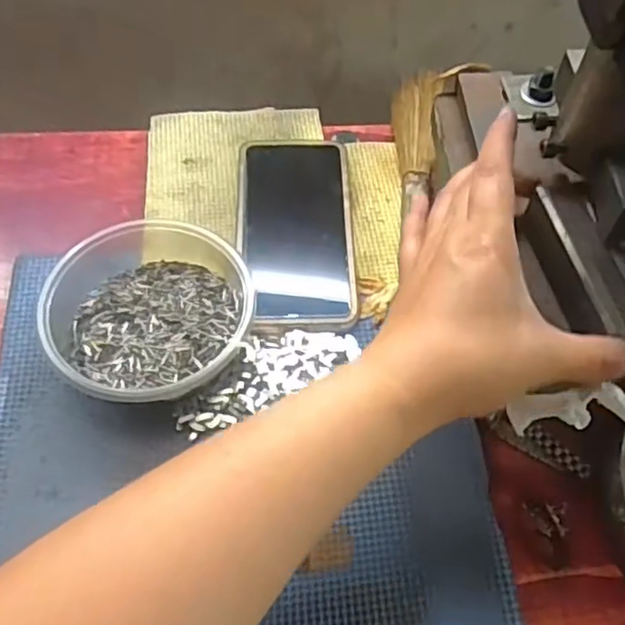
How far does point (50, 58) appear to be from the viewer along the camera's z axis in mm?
665

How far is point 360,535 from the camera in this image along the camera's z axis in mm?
345

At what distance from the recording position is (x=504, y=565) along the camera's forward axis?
1.116 ft

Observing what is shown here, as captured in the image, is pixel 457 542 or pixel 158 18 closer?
pixel 457 542

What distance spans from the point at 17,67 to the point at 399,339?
1.911 ft

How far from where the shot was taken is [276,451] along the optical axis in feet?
0.833

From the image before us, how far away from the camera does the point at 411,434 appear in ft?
0.904

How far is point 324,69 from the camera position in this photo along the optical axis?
2.158 ft

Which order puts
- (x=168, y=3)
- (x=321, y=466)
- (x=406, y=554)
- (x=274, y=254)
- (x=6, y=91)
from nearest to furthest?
(x=321, y=466), (x=406, y=554), (x=274, y=254), (x=168, y=3), (x=6, y=91)

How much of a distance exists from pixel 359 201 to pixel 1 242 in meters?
0.250

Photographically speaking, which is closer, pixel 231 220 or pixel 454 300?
pixel 454 300

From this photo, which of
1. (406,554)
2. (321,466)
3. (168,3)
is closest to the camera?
(321,466)

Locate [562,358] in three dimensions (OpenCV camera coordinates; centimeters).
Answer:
(10.8, 2.0, 28.2)

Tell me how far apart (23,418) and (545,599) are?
0.996 feet

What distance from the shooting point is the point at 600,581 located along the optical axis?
347 millimetres

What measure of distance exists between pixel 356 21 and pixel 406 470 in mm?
441

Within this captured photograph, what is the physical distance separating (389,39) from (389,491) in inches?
17.87

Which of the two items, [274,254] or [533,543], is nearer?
[533,543]

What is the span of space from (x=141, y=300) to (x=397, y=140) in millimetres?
233

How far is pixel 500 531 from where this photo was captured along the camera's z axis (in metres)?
0.351

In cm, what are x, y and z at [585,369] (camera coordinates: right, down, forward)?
(12.0, 2.5, 28.5)

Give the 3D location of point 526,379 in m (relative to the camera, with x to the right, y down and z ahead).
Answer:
(0.093, 0.029, 0.282)

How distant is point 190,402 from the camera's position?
1.256 ft
